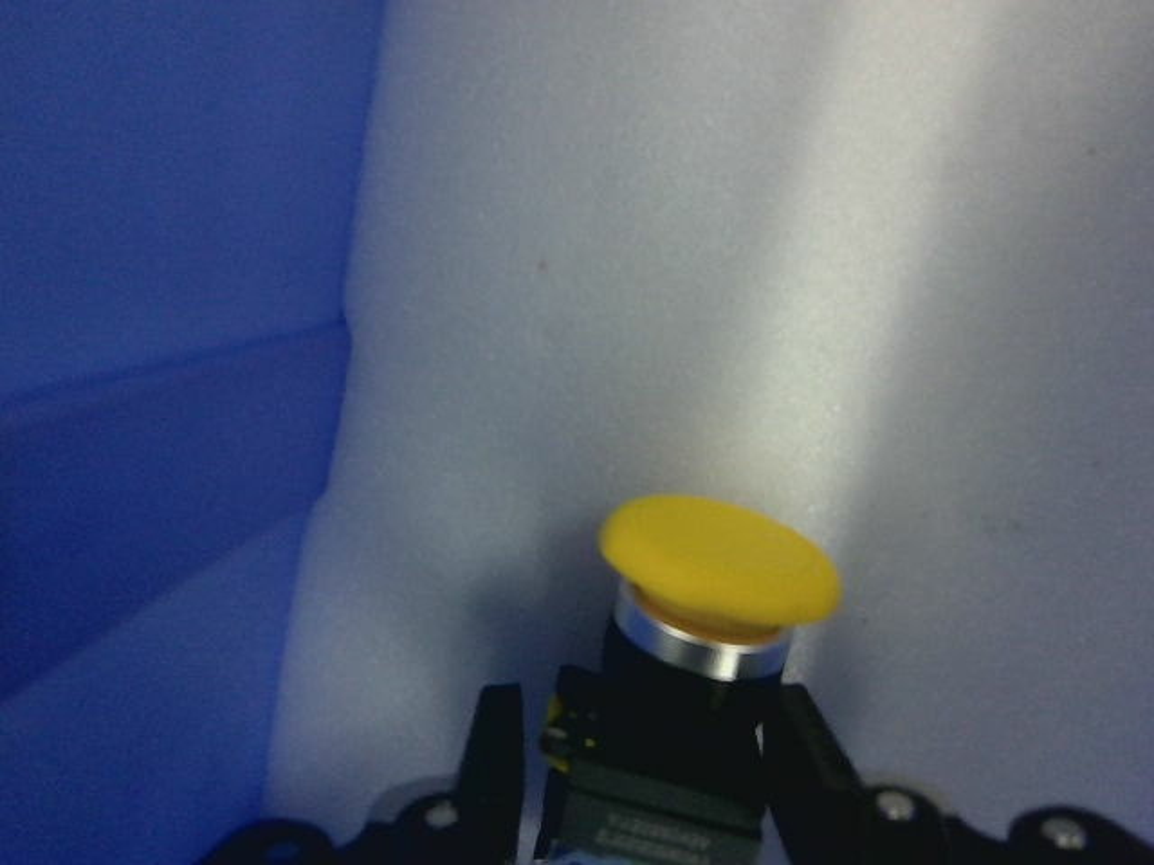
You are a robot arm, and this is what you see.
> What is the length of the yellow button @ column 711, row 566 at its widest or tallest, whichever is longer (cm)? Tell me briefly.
Physically, the yellow button @ column 711, row 566 is about 4.0 cm in length.
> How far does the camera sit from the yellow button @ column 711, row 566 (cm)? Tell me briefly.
The yellow button @ column 711, row 566 lies at roughly 13.3 cm from the camera.
